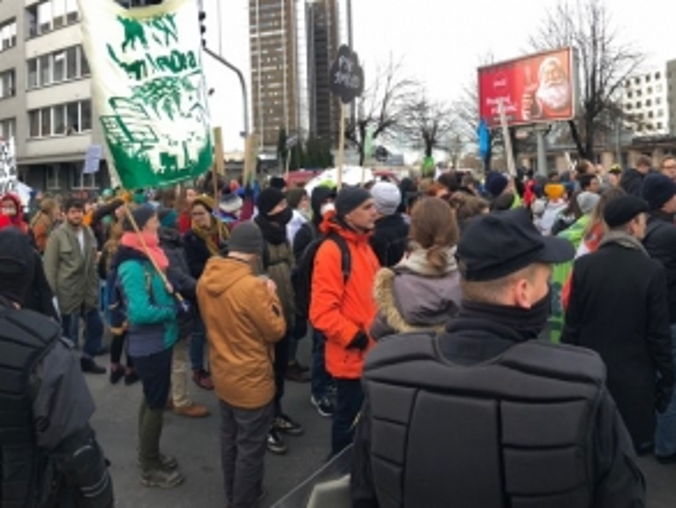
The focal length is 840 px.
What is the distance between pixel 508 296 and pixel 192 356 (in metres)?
6.09

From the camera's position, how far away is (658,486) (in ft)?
15.5

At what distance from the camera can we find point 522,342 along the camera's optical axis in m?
1.83

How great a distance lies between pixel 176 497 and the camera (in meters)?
5.02

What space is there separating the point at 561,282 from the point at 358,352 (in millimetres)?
1640

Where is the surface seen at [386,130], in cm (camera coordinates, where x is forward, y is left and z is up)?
(5238, -306, 768)

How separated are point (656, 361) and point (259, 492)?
217 cm

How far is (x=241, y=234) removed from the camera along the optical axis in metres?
4.43

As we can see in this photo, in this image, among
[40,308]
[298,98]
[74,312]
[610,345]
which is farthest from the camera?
[298,98]

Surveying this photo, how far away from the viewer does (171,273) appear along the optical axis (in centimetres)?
576

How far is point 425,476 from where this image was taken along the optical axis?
1.82 meters

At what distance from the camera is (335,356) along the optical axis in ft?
15.0

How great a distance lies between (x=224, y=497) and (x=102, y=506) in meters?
1.96

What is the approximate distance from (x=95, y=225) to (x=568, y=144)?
4218cm

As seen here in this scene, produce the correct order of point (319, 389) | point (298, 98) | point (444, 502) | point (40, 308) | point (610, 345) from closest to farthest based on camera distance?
point (444, 502), point (610, 345), point (40, 308), point (319, 389), point (298, 98)

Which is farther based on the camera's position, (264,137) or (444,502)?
(264,137)

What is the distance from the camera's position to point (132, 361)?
5.47 meters

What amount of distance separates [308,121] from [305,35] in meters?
7.15

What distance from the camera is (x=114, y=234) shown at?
7555 millimetres

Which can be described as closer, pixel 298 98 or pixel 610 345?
pixel 610 345

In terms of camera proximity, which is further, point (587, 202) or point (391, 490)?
point (587, 202)

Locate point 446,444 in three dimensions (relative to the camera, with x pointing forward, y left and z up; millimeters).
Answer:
(1791, -233, -407)

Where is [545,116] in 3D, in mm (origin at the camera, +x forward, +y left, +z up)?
(27914, -6973, 4597)
